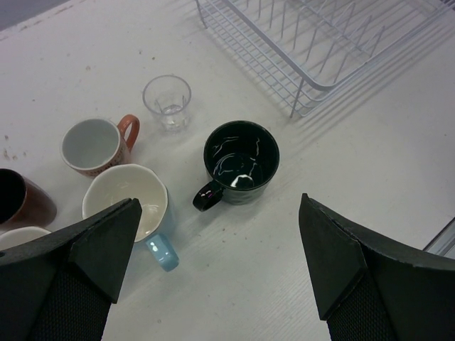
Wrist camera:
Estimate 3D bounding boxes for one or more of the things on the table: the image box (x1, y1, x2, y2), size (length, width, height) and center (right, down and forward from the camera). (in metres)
- dark green mug: [193, 121, 279, 212]; [0.111, 0.088, 0.082]; [0.013, 0.006, 0.359] m
- clear glass cup: [143, 75, 191, 131]; [0.063, 0.063, 0.070]; [-0.081, -0.088, 0.398] m

